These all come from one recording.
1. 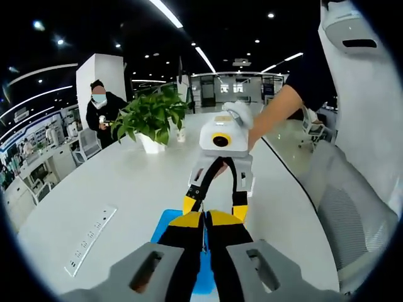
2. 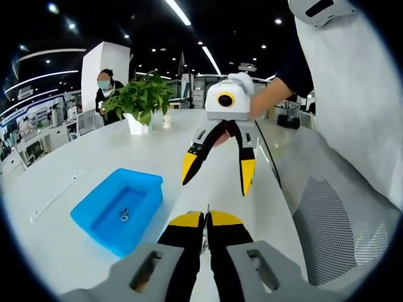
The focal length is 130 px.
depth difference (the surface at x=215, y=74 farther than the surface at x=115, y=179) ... 4955mm
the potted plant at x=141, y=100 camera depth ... 554mm
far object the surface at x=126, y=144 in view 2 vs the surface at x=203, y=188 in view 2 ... the surface at x=126, y=144 in view 2
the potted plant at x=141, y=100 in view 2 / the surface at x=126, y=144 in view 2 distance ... 217mm
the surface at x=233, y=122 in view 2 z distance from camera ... 227mm
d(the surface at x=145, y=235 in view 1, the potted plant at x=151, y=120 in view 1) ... 467mm
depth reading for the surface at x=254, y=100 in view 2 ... 274mm
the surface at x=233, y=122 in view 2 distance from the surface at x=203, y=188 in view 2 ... 162mm
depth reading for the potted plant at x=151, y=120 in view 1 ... 555mm
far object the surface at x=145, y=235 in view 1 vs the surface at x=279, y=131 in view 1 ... the surface at x=279, y=131 in view 1
